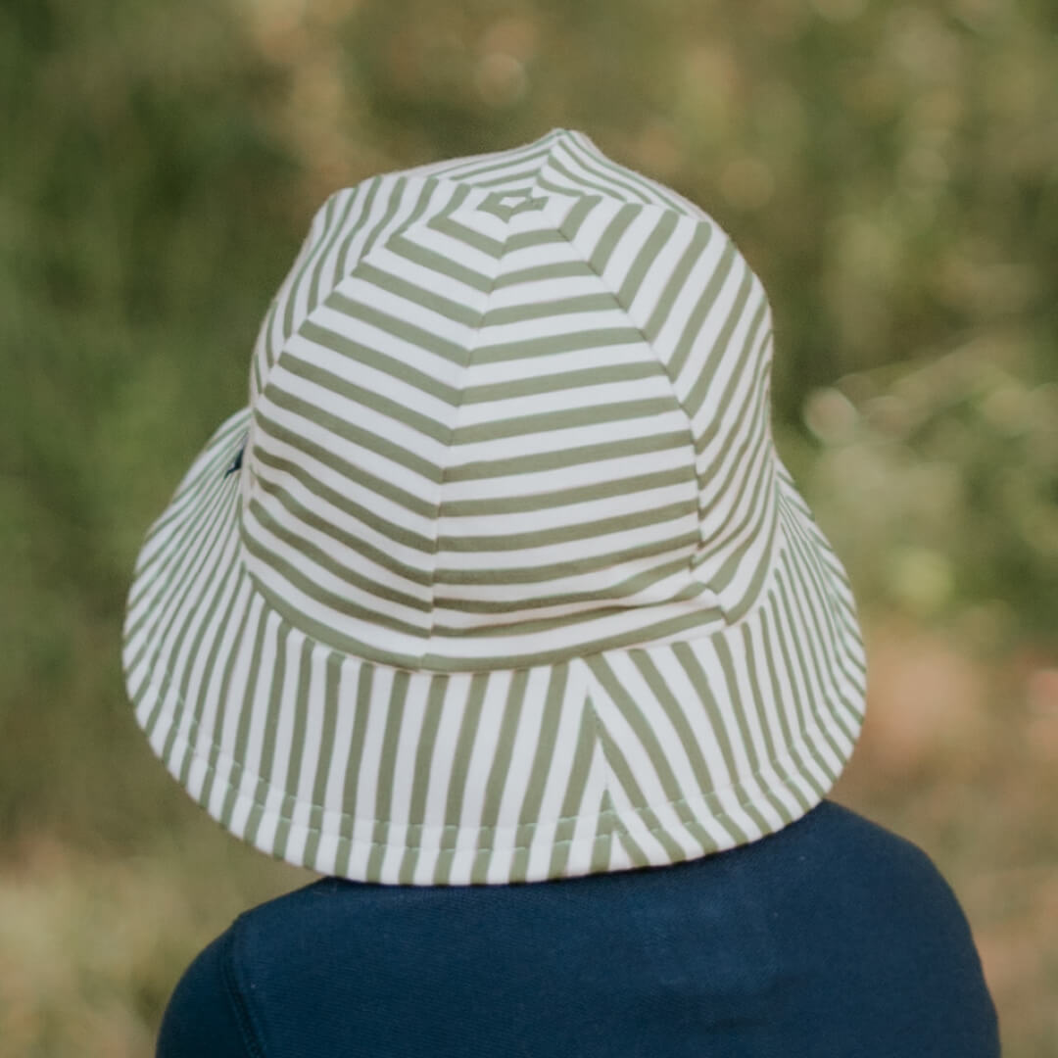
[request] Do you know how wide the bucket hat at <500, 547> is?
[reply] 25.1 cm
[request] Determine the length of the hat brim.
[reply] 24.6 cm
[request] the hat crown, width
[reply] 16.9 cm
